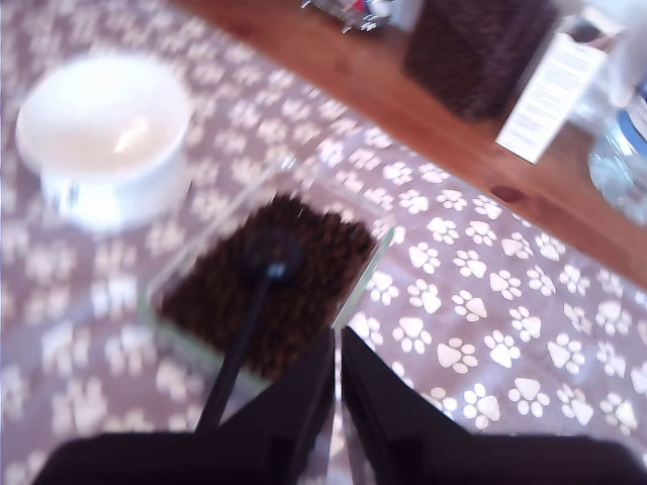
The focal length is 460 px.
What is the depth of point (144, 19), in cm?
57.5
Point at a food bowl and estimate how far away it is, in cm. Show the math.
Pixel: (102, 126)
Opposite edges: (103, 56), (103, 229)
Span in the image = 229 - 56 = 173 px
True span ~ 14.4 cm
Distance from the camera = focal length * true span / span in the image = 460 * 14.4 / 173 = 38.3 cm
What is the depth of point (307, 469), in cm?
8.5
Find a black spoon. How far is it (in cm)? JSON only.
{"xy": [273, 257], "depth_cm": 31.1}
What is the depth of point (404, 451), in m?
0.062
